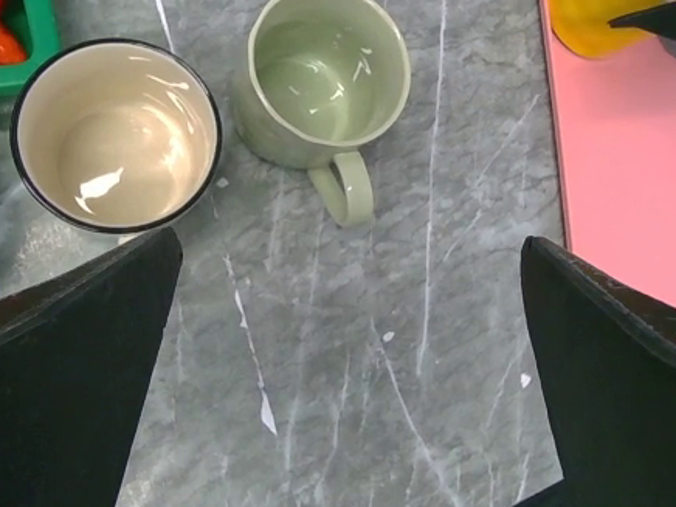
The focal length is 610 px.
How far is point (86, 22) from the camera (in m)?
0.35
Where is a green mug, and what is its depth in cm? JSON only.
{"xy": [323, 78], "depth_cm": 40.2}
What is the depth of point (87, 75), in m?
0.29
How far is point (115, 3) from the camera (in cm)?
36.3
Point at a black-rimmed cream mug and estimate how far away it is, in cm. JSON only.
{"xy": [117, 127], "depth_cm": 34.5}
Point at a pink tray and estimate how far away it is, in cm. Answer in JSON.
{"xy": [661, 140], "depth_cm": 49.8}
